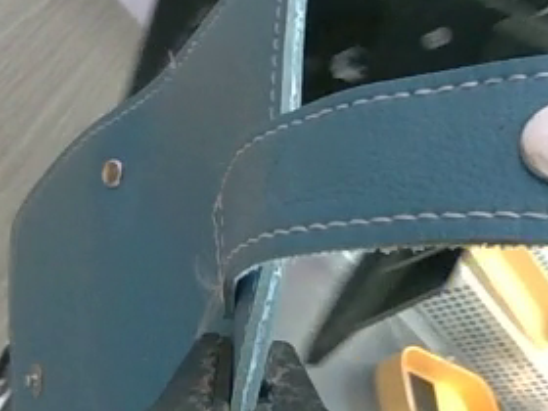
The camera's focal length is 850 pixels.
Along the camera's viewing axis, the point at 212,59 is 15.4 cm out.
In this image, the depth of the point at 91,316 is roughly 17.0 cm.
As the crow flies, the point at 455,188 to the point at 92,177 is 9.6 cm.
